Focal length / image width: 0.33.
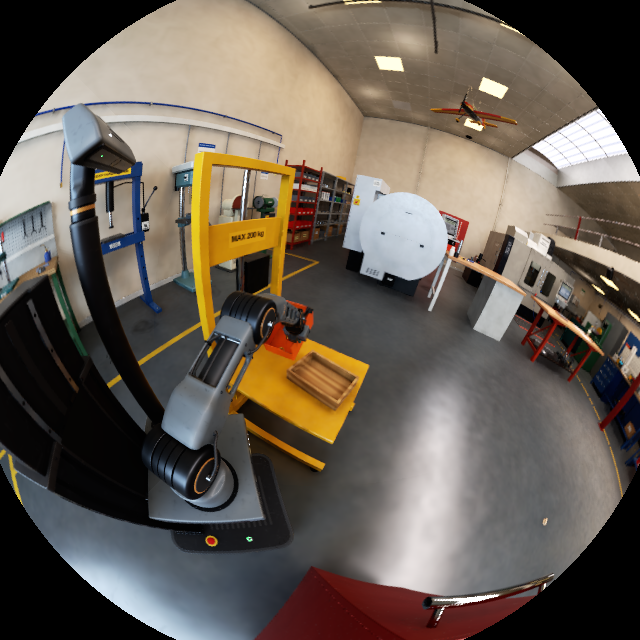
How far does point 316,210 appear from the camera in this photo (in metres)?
4.66

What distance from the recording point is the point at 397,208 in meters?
2.54

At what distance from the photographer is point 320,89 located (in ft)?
9.49

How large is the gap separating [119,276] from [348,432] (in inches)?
114.66

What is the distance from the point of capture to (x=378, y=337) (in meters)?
2.16

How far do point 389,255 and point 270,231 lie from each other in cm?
241.1

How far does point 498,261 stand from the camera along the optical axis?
3934 millimetres

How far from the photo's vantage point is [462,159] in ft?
15.34

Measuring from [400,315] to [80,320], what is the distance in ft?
13.32

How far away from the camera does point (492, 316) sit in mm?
2514

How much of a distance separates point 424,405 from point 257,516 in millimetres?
1530

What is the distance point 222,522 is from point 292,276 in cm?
308.2

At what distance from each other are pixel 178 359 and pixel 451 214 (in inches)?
330.57

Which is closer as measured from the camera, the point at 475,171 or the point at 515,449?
the point at 515,449

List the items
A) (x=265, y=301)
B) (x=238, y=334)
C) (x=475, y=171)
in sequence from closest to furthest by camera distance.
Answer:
(x=238, y=334) < (x=265, y=301) < (x=475, y=171)

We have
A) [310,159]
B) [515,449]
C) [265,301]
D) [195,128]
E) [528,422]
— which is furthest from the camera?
[310,159]

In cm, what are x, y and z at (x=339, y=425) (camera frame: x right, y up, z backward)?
(8.0, -43.4, -79.4)

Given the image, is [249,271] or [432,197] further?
[432,197]

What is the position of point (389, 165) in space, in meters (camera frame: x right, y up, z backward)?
(2.543, 5.654, -6.003)

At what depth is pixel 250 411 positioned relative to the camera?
1225mm

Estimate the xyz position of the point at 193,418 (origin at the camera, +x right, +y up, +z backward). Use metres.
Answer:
(-0.190, -0.148, -0.254)

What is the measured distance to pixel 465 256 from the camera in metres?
6.28

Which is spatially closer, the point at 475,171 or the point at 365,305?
the point at 365,305
